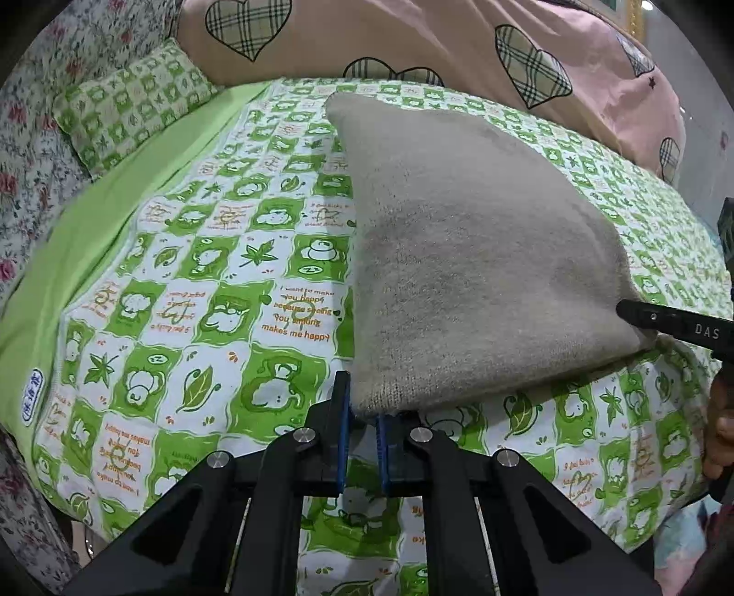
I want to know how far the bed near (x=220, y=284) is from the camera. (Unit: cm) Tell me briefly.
The bed near (x=220, y=284) sits about 16.4 centimeters away.

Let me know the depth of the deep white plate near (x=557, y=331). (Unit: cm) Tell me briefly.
I can't tell, because I don't see any deep white plate.

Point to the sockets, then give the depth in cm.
No sockets in view, so I can't say.

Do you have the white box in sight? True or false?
False.

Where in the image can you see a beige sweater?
(x=482, y=256)

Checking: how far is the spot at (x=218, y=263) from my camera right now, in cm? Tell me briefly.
Roughly 17.7 centimeters.

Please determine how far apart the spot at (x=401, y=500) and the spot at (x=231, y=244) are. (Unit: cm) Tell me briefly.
About 19.2 centimeters.

